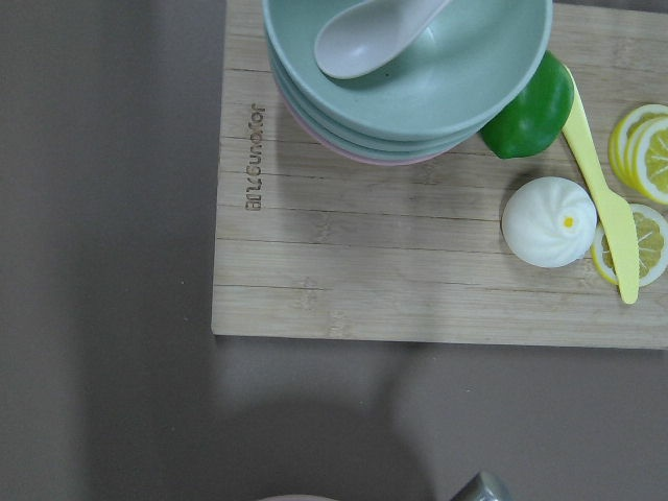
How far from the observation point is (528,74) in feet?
0.710

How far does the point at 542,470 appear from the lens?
1.166 ft

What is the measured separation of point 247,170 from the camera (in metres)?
0.320

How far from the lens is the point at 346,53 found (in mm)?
256

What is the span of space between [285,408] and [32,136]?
254mm

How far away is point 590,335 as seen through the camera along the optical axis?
341 millimetres

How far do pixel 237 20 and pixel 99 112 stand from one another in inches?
4.42

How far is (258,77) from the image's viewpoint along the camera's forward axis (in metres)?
0.319

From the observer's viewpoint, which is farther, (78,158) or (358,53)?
(78,158)

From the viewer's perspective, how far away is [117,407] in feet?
1.093

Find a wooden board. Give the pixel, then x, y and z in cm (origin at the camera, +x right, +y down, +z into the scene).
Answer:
(416,271), at (5.6, 1.6, 33.0)

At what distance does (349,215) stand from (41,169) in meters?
0.211

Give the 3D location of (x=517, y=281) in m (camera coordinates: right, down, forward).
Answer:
(0.126, 0.022, 0.335)

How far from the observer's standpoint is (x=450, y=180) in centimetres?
32.9

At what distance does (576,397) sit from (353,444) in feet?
0.552

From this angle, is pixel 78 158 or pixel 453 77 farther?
pixel 78 158

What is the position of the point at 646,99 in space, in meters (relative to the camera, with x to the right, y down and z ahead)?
(0.222, -0.106, 0.342)
